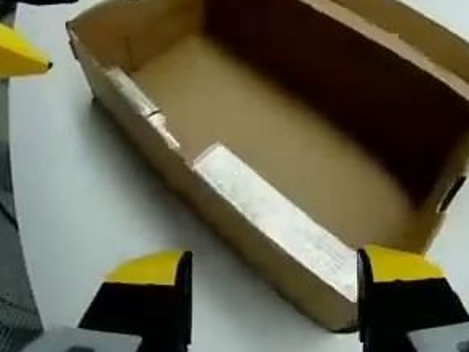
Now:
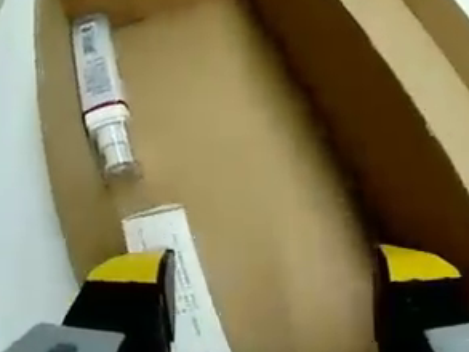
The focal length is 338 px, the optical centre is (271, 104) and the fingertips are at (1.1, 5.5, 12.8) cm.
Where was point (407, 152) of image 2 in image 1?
[379, 78]
